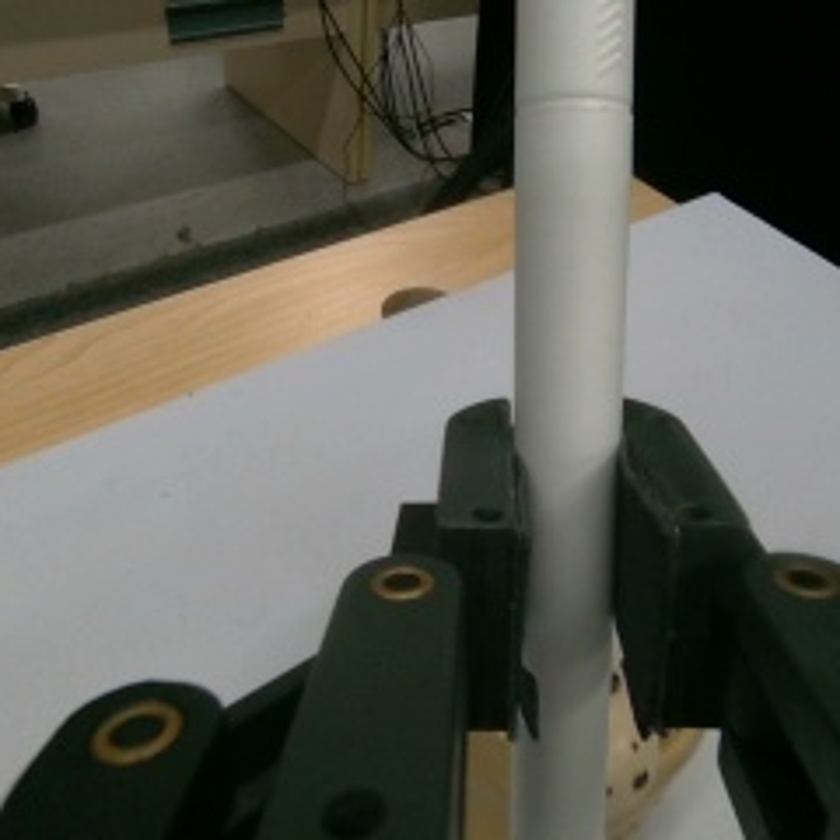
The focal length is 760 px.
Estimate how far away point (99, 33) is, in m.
1.240
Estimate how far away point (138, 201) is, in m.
1.558
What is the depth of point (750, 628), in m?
0.069
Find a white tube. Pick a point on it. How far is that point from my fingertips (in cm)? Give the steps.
Where the fingertips would meet: at (541, 470), depth ≈ 11.4 cm
White tube: at (575, 43), depth ≈ 8.3 cm
Forward = object depth - fingertip depth = 8.3 - 11.4 = -3.1 cm
Right of the fingertips ≈ 0.1 cm
Down from the fingertips ≈ -4.9 cm
Distance = √(forward² + right² + down²) = √((-3.1)² + 0.1² + (-4.9)²) = 5.8 cm
